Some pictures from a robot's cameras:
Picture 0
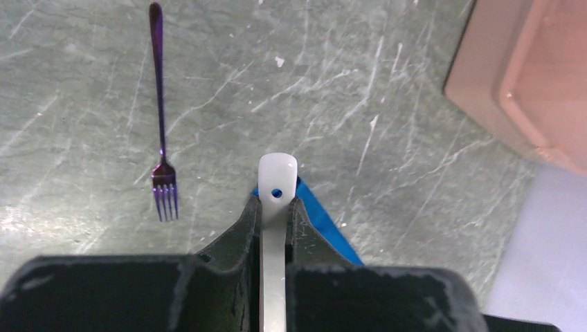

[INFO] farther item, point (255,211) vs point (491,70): point (491,70)
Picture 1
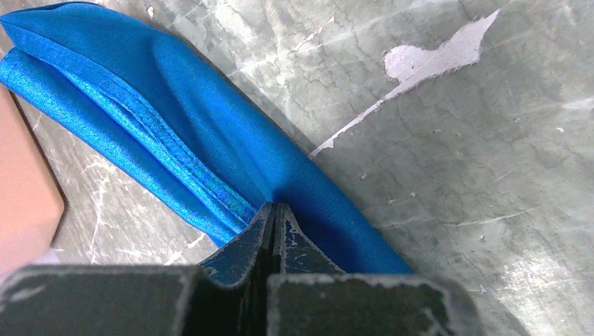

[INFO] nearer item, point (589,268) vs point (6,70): point (589,268)
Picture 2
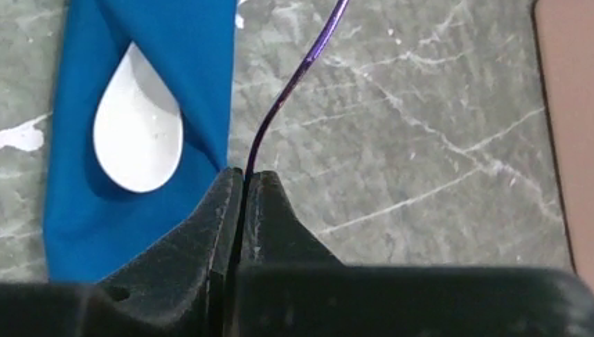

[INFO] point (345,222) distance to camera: 411mm
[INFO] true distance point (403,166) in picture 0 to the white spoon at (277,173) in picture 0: 427mm
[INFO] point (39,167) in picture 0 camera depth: 266mm
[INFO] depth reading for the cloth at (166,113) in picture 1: 147mm
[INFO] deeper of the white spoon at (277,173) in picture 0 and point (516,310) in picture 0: point (516,310) in picture 0
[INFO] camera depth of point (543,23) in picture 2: 492mm
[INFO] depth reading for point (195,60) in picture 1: 156mm
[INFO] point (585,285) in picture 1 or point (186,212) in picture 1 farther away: point (186,212) in picture 1
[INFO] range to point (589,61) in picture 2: 474mm
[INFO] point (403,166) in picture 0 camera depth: 508mm
